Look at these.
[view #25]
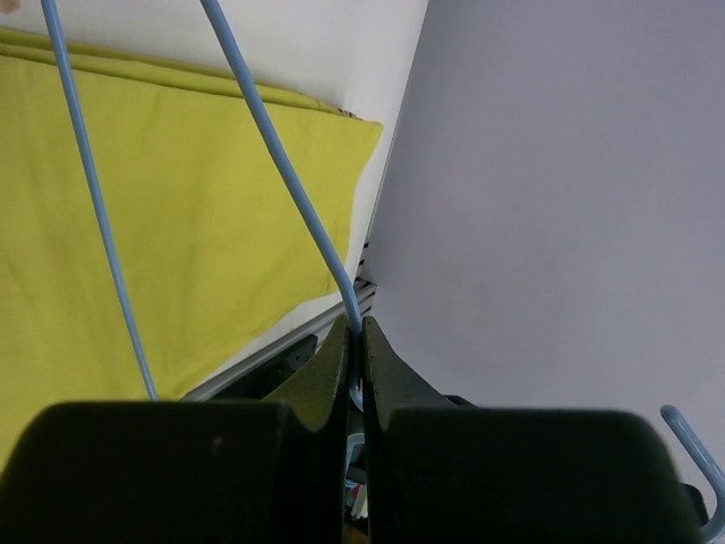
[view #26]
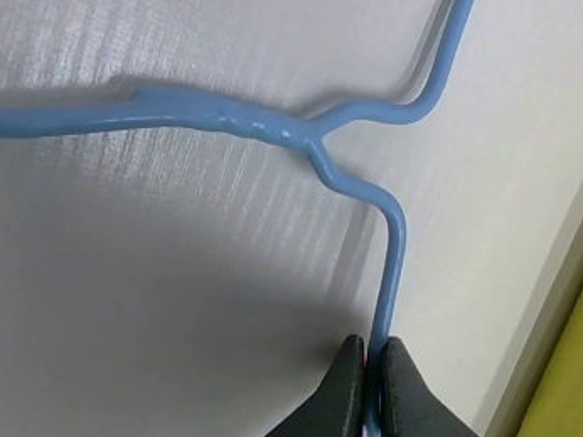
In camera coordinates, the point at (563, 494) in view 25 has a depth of 3 centimetres.
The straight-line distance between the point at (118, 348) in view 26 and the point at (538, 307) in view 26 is 12 centimetres.
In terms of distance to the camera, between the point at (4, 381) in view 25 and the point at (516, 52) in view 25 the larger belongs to the point at (516, 52) in view 25.
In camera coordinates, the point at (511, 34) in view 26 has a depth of 14 centimetres.
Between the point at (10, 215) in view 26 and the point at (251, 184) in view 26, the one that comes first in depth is the point at (10, 215) in view 26.
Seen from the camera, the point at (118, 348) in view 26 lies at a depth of 11 centimetres.
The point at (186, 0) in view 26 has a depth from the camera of 10 centimetres.
